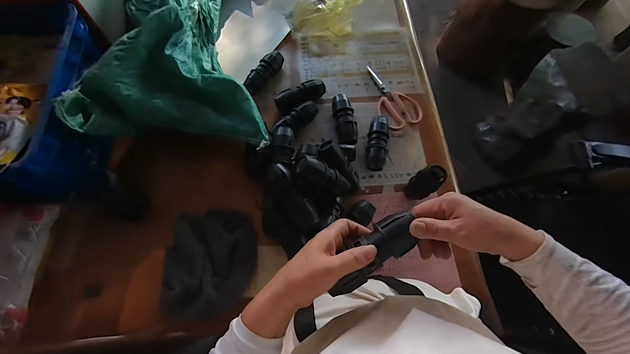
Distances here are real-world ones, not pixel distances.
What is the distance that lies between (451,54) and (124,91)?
171.8cm

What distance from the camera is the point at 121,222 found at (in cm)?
52.8

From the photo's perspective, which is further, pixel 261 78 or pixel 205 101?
pixel 261 78

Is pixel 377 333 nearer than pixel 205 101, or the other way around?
pixel 377 333

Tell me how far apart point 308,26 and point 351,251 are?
0.610 metres

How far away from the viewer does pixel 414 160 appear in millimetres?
603

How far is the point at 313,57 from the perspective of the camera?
0.692 meters

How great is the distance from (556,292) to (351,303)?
8.63 inches

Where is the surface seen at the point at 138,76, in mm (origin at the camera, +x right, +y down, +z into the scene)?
(-313, -179, 490)

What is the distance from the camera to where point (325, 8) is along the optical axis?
0.662 meters

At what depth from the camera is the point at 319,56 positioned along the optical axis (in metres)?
0.703

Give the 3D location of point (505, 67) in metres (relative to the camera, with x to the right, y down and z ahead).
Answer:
(1.111, -0.636, 1.603)

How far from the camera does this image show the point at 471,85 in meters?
1.616

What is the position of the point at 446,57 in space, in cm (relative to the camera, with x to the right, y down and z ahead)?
(79.9, -72.2, 166.7)

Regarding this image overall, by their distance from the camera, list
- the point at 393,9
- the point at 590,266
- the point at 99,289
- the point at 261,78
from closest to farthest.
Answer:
the point at 590,266 → the point at 99,289 → the point at 261,78 → the point at 393,9

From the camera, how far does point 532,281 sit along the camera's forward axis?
0.285 m

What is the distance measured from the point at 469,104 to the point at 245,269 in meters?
1.626

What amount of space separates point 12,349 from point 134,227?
230mm

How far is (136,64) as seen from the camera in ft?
1.598

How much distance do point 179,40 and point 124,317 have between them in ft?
1.708

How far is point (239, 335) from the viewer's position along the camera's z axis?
275 millimetres

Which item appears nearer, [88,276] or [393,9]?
[88,276]

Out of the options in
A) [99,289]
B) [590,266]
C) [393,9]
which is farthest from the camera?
[393,9]
